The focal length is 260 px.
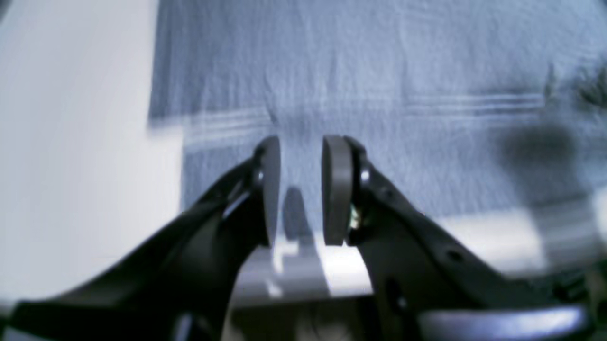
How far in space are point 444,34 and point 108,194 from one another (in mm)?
357

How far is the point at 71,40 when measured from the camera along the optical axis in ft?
0.900

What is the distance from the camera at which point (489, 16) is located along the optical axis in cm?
26.4

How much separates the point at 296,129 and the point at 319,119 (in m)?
0.024

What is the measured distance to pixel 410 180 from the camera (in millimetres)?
220

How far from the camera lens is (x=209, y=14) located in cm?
27.3

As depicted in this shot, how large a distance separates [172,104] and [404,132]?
222mm

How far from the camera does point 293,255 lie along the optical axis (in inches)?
8.37

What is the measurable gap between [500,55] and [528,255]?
189mm

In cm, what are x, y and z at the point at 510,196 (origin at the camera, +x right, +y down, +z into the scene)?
(17.1, 2.0, 21.6)

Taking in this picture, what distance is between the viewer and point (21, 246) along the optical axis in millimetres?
220

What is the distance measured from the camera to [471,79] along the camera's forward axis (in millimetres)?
246

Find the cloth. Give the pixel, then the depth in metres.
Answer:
(380, 70), 0.253 metres

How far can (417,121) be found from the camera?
0.777 feet

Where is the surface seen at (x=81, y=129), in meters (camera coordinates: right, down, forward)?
(-0.218, -0.042, 0.244)
